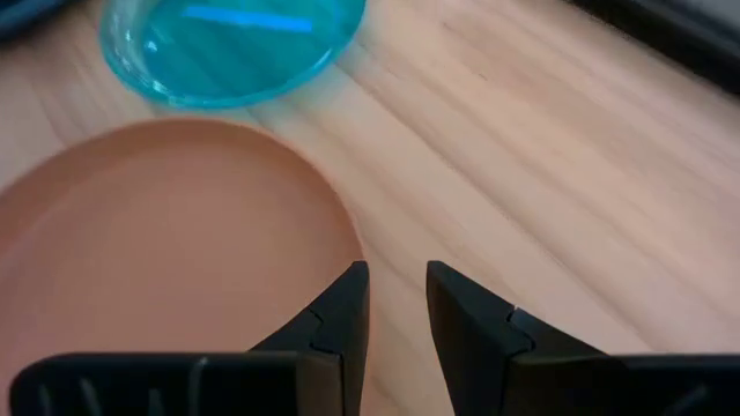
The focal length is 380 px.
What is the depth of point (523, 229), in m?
0.172
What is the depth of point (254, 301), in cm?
16.1
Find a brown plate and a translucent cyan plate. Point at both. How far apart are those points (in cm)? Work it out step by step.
Brown plate: at (178, 236), depth ≈ 17.4 cm
Translucent cyan plate: at (206, 53), depth ≈ 22.4 cm
Gap in the image plane ≈ 10.7 cm
Depth gap = 22.4 - 17.4 = 5.0 cm
Straight-line distance = √(gap in the image plane² + depth gap²) = √(10.7² + 5.0²) = 11.8 cm
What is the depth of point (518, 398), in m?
0.058
